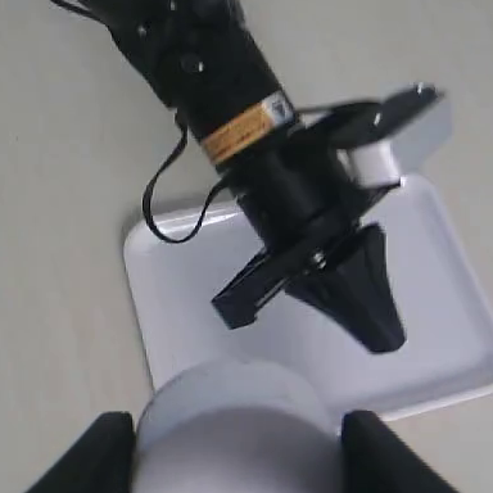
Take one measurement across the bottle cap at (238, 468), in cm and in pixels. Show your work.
True size: about 3.5 cm
Edge pixels: (134, 468), (340, 468)
Size in pixels = 340 - 134 = 206 px
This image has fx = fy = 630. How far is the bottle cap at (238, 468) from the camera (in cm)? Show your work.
Depth = focal length * true size / size in pixels = 630 * 3.5 / 206 = 10.7 cm
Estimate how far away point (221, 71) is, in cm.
32.1
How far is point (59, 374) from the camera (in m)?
0.456
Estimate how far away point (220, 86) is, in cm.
32.2
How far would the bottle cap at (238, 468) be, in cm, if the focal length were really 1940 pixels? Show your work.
Depth = focal length * true size / size in pixels = 1940 * 3.5 / 206 = 33.0 cm
